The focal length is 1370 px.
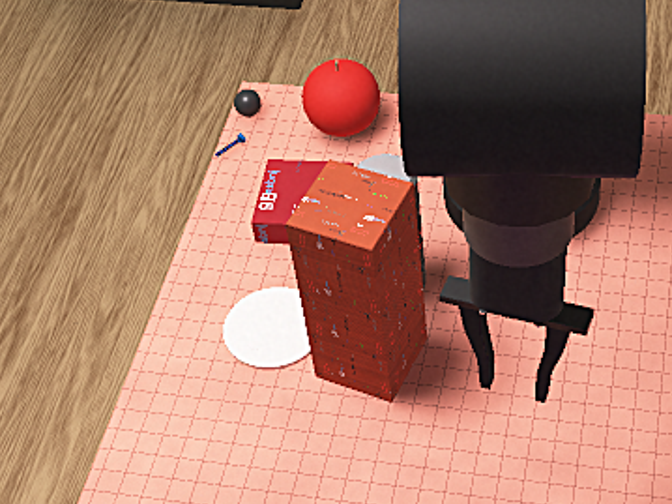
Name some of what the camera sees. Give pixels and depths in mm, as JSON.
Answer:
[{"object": "box", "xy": [360, 278], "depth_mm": 987}, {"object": "coaster", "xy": [268, 328], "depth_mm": 1153}]

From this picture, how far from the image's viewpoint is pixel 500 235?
0.730 m

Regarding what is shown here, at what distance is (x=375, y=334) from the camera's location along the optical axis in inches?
40.62

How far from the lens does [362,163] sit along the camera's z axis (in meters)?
1.087

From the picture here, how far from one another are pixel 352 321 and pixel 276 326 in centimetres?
13.7

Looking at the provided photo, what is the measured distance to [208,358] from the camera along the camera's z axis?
1.144 m

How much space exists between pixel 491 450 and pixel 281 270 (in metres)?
0.261

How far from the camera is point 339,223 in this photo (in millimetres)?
975

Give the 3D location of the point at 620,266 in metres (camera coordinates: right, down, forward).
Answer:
(0.244, 0.013, 1.162)

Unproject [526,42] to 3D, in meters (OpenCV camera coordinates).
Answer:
(0.089, -0.098, 0.635)

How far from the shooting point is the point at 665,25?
95.04 inches

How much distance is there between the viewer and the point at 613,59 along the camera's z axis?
629 mm

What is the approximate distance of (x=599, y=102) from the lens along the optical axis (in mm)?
633
